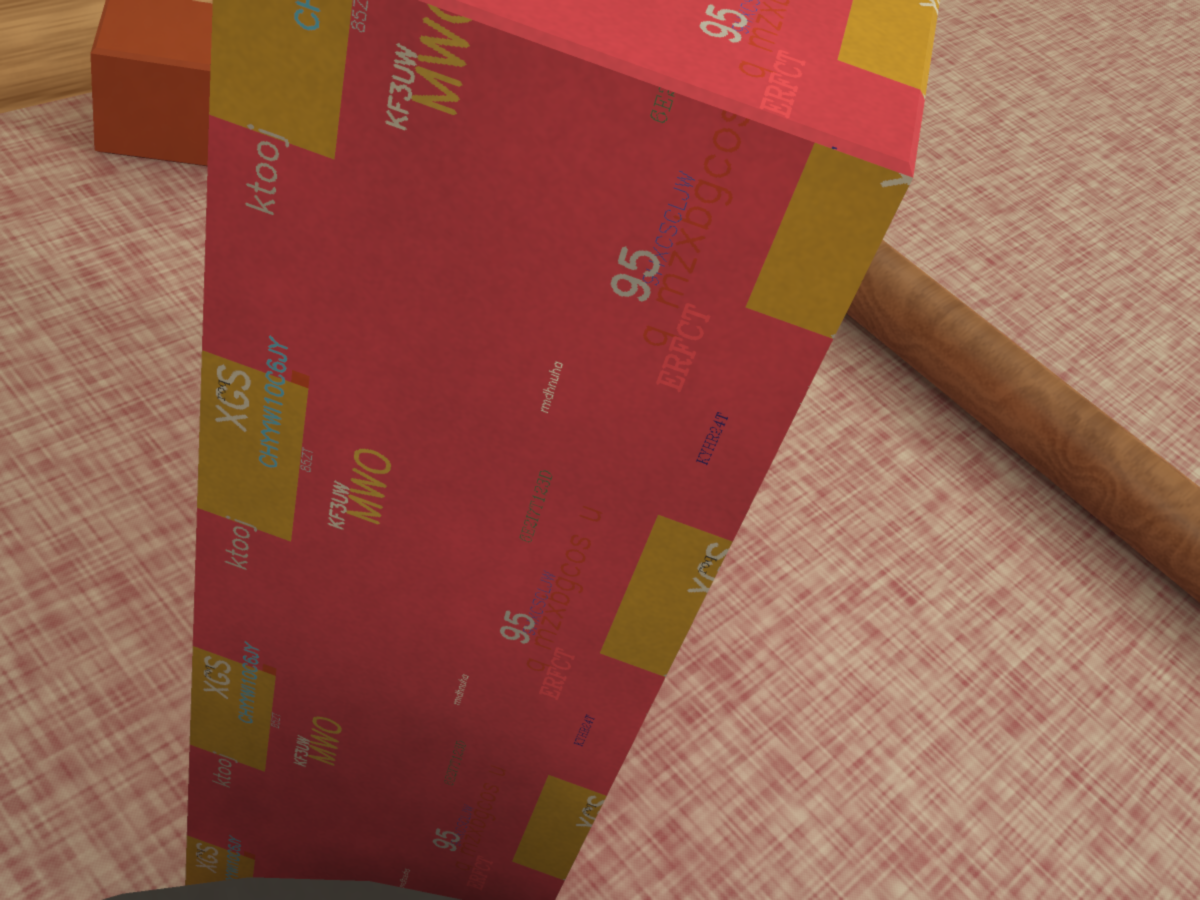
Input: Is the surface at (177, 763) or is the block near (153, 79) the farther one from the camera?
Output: The block near (153, 79).
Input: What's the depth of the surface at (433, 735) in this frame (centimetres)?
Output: 19 centimeters.
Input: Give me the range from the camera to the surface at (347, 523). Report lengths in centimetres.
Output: 17 centimeters.
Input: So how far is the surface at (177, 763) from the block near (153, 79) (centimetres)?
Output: 20 centimeters.
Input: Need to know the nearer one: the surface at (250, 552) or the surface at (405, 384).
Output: The surface at (405, 384).
